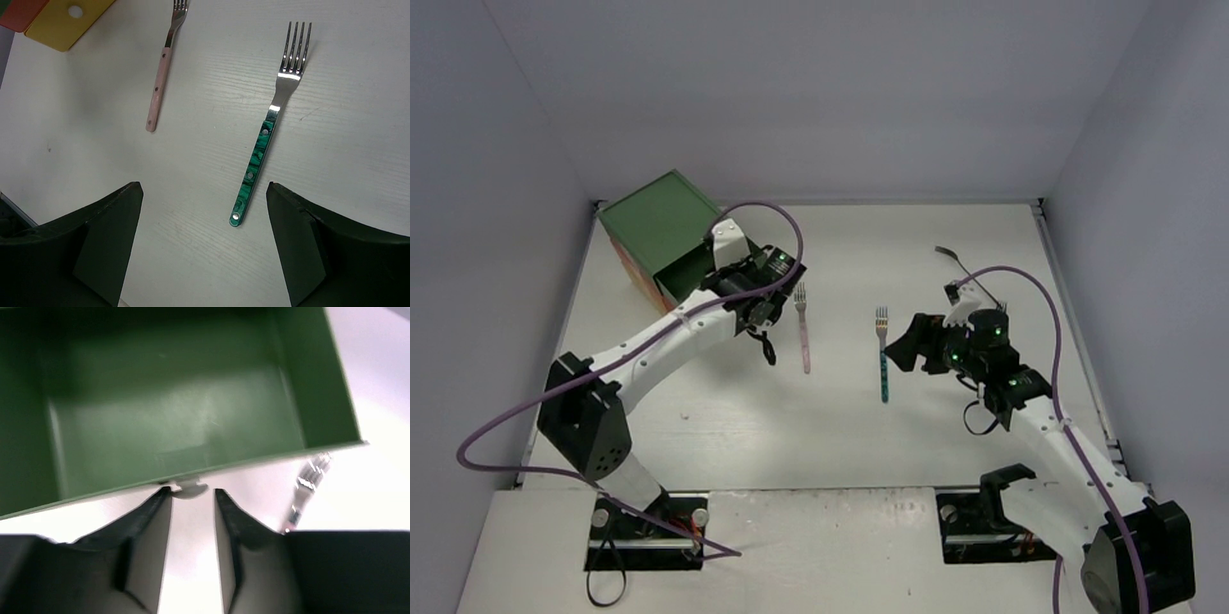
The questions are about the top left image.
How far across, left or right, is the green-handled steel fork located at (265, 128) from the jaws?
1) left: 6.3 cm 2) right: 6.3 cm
2
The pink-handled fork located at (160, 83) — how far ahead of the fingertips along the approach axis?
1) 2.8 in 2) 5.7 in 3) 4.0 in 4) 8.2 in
4
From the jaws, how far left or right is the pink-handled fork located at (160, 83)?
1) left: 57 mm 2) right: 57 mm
1
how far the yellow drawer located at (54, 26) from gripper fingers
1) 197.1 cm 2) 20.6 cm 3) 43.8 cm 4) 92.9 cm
3
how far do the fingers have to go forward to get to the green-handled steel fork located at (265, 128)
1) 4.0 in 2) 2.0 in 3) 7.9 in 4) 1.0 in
1
